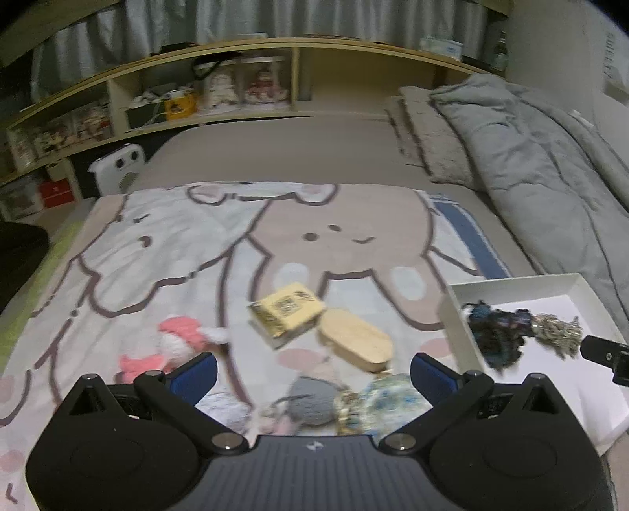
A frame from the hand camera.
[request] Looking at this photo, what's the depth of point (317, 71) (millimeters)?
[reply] Close to 996 mm.
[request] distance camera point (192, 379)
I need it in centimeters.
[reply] 10.8 cm, roughly.
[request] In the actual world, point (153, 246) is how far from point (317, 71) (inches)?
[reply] 41.6 in or so.
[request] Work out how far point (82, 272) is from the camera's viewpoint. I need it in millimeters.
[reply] Somewhere near 362 mm.
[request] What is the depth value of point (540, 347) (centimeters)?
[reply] Maybe 31.2 cm.
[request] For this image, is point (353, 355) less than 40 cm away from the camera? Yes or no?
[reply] Yes.
